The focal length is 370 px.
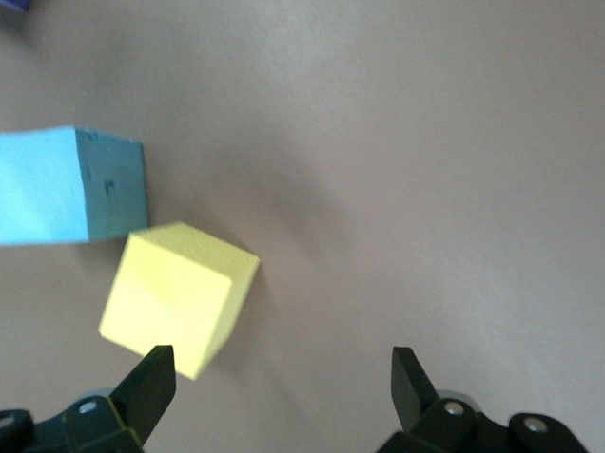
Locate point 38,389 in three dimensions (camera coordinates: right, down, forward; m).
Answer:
(-0.205, 0.127, 0.285)

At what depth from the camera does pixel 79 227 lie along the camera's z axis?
0.652ft

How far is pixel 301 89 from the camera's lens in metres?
0.23

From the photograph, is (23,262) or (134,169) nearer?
(134,169)

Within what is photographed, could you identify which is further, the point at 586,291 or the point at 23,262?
the point at 23,262

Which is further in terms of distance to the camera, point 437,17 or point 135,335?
point 437,17

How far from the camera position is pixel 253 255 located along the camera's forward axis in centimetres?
24.7

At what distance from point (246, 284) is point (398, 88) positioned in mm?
157

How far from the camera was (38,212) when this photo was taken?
0.20m

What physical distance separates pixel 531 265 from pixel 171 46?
0.27m

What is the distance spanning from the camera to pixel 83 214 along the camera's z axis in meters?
0.20

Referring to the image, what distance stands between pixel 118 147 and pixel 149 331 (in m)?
0.12

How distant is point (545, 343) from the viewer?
231 mm

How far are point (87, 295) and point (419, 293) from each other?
0.780 ft

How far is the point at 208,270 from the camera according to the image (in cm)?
19.0

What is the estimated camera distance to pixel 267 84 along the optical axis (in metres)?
0.24

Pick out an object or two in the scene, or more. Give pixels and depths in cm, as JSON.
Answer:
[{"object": "blue block", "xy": [67, 184], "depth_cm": 19.8}, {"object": "yellow block", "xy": [175, 298], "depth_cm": 19.2}]

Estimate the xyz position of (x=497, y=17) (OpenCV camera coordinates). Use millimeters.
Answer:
(115, -123, 215)
